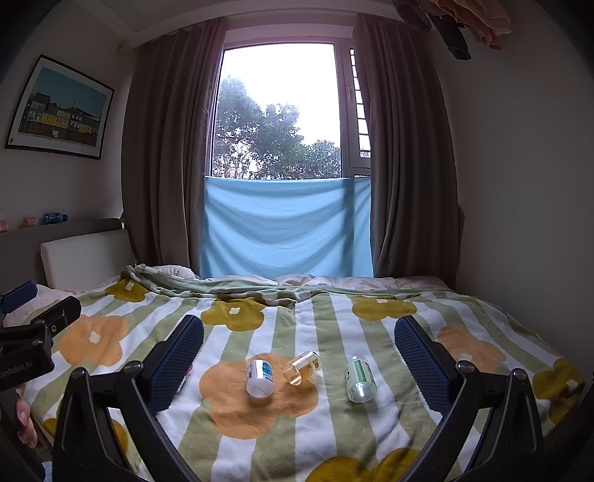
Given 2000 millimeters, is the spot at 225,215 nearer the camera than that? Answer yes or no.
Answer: yes
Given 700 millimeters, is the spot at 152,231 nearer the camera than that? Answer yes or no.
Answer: no
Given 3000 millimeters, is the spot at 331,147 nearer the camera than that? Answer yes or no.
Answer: yes
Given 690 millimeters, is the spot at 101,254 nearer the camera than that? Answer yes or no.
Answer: no
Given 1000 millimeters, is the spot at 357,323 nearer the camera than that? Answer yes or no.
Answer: yes
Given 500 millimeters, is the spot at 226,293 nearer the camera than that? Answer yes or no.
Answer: no
